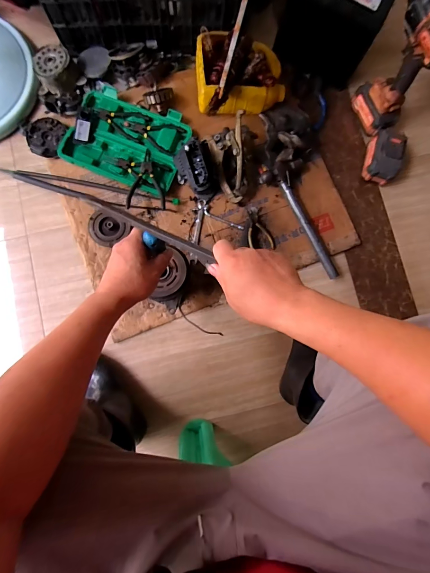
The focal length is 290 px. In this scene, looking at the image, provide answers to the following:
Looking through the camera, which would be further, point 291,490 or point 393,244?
point 393,244

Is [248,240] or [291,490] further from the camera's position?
[248,240]

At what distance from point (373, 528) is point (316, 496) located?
2.34 inches

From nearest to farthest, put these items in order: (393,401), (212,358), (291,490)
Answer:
(393,401), (291,490), (212,358)

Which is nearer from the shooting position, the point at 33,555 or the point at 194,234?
the point at 33,555

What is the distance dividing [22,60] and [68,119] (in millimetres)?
232

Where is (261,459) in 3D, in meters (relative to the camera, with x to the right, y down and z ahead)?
(0.061, 0.229, 0.384)

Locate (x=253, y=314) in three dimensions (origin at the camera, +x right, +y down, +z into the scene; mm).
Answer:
(41, 30, 310)

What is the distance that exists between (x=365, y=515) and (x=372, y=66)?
1.275 metres

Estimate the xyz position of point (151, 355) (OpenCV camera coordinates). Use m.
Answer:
(-0.157, 0.171, 0.719)

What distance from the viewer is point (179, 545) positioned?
32.4 centimetres

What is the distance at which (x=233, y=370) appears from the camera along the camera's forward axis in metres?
0.746

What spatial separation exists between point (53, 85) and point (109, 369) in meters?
0.766

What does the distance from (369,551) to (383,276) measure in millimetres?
651

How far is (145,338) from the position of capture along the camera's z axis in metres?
0.723

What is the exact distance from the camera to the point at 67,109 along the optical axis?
77.7 centimetres

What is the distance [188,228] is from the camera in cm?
76.6

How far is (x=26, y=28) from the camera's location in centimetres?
87.0

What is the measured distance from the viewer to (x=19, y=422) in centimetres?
24.3

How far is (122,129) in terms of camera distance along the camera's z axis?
778 mm

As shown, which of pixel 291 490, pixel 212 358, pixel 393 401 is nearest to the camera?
pixel 393 401

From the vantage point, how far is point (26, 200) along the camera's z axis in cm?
76.9

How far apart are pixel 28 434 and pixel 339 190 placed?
0.867m
